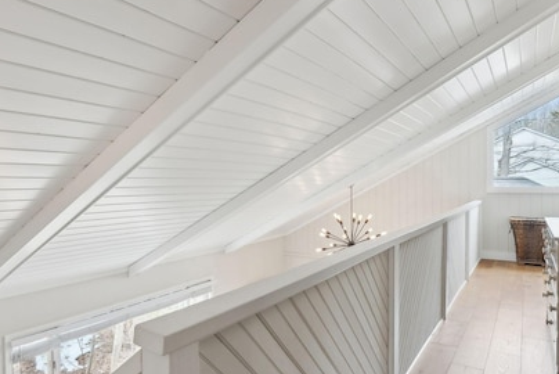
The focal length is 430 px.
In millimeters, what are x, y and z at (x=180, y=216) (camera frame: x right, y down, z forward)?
(-823, 246, 3549)

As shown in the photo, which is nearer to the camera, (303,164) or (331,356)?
(331,356)

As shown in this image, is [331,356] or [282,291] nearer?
[282,291]

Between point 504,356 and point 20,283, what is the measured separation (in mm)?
3484

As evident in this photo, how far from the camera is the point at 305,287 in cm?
118

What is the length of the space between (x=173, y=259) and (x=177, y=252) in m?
0.25

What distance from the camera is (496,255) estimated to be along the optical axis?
612 centimetres

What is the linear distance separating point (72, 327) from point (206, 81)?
10.6 feet

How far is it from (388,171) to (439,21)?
13.9 feet

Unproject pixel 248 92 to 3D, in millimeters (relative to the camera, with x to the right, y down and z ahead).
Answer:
(-161, -478, 2188)

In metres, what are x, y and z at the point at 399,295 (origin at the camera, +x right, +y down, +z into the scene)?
(0.56, 0.52, 2.10)

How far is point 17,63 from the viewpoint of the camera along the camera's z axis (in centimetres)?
135

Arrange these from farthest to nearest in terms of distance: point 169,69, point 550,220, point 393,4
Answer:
1. point 550,220
2. point 393,4
3. point 169,69

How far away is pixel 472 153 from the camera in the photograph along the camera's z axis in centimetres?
639

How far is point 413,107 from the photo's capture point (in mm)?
3687

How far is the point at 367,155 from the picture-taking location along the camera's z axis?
14.5 ft

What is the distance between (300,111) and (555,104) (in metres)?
4.84

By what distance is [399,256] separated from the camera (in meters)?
2.10

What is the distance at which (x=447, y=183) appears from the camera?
6.58m

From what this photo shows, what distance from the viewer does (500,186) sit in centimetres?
620

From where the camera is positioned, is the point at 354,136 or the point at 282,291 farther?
the point at 354,136

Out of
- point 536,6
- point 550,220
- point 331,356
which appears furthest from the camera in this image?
point 550,220

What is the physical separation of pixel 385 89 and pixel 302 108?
0.63m
